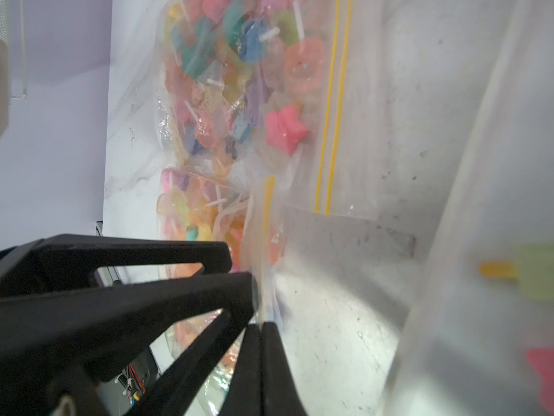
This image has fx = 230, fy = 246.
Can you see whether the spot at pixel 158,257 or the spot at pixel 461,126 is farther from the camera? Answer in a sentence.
I think the spot at pixel 158,257.

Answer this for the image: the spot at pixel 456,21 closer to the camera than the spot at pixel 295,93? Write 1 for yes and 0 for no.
1

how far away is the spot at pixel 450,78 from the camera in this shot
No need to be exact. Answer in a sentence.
I'd estimate 9 centimetres.

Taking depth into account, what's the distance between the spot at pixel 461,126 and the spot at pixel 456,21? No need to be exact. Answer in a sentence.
My estimate is 3 centimetres.

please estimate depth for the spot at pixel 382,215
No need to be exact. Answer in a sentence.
I'd estimate 10 centimetres.

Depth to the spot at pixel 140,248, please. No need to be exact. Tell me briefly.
Roughly 10 centimetres from the viewpoint.

